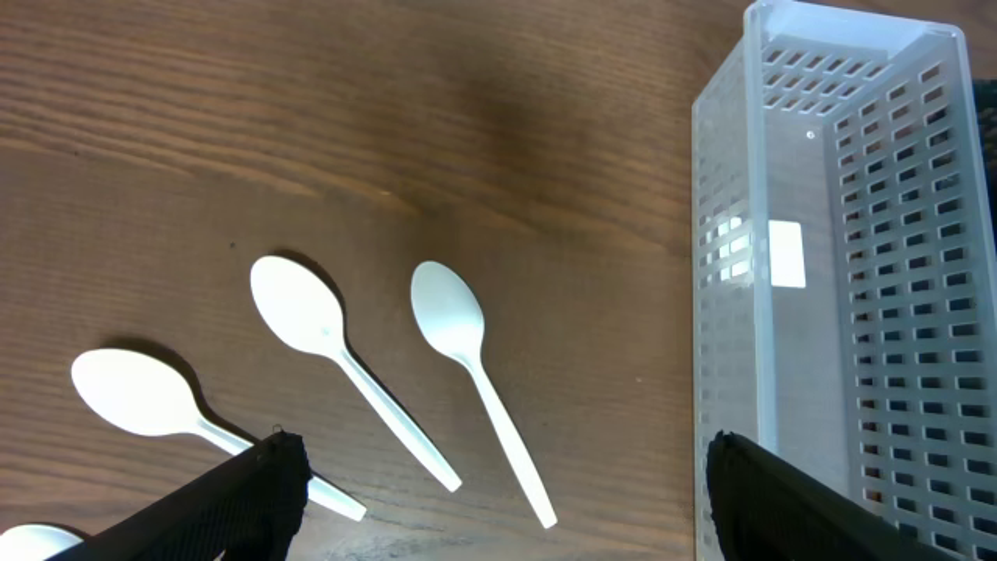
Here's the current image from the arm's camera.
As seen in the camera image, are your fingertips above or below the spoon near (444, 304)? below
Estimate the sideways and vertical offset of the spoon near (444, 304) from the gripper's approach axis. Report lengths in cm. left: 3.4 cm / down: 7.3 cm
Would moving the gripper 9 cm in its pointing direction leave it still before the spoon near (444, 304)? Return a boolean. true
